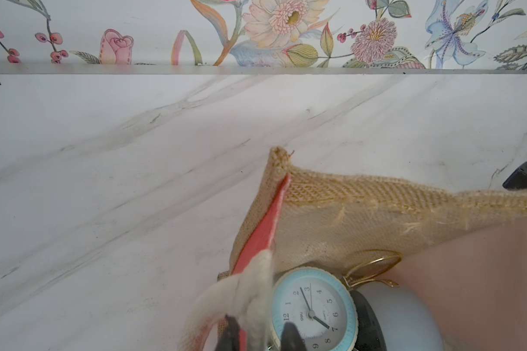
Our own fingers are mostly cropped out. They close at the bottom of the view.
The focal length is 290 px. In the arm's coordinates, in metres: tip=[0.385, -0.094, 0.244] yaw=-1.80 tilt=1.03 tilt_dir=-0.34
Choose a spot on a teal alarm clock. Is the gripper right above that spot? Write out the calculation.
Teal alarm clock: at (313, 300)
Where the gripper would land: (262, 341)
Gap right in the image ≈ 0.077 m
Gap up in the image ≈ 0.041 m
Image right, in the arm's axes = (cos(yaw), sin(yaw)) = (cos(-1.80), sin(-1.80)) = (-0.227, -0.974)
Image up, in the arm's axes = (-sin(yaw), cos(yaw)) = (0.974, -0.227)
Move = gap right * image right + gap up * image up = 0.077 * (-0.227, -0.974) + 0.041 * (0.974, -0.227) = (0.022, -0.084) m
Target = tip + move = (0.385, -0.094) + (0.022, -0.084) = (0.407, -0.178) m
Length of the move = sqrt(0.022^2 + (-0.084)^2) = 0.087 m
Lined up (within 0.02 m)? 0.087 >= 0.02, so no
